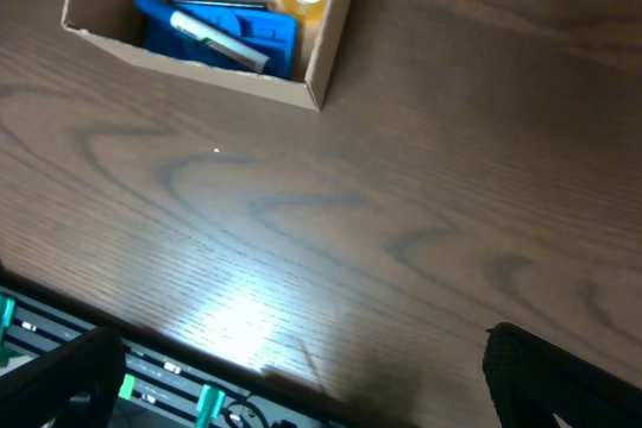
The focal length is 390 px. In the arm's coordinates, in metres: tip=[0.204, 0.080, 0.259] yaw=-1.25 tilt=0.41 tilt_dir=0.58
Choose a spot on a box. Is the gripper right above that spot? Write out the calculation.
Box: at (106, 21)
Where the gripper would land: (332, 239)
Offset right in the picture ≈ -0.188 m
Offset up in the picture ≈ 0.184 m
Picture right, in the arm's axes = (cos(yaw), sin(yaw)) = (cos(-1.25), sin(-1.25)) = (0.315, -0.949)
Picture up, in the arm's axes = (-sin(yaw), cos(yaw)) = (0.949, 0.315)
Move = offset right × picture right + offset up × picture up = -0.188 × (0.315, -0.949) + 0.184 × (0.949, 0.315) = (0.115, 0.236) m
Goal = tip + move = (0.204, 0.080) + (0.115, 0.236) = (0.319, 0.316) m
Distance to move = √(0.115² + 0.236²) = 0.263 m
Lined up (within 0.02 m)? 0.263 ≥ 0.02, so no
